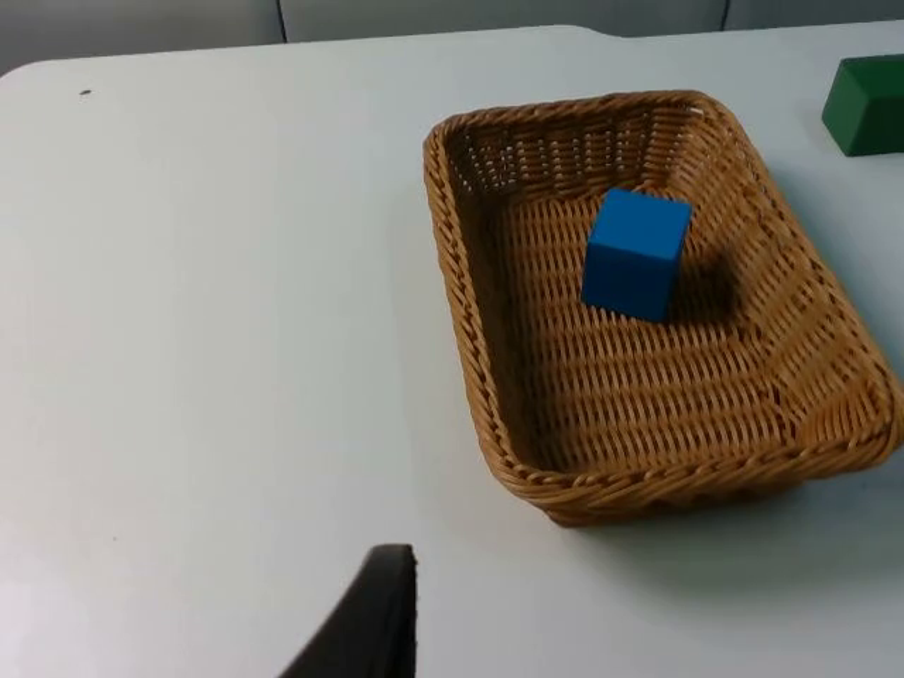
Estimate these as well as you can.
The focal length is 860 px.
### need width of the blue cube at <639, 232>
50 mm.

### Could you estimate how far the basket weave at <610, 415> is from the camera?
466 mm.

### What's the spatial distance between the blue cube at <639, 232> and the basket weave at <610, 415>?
104 mm.

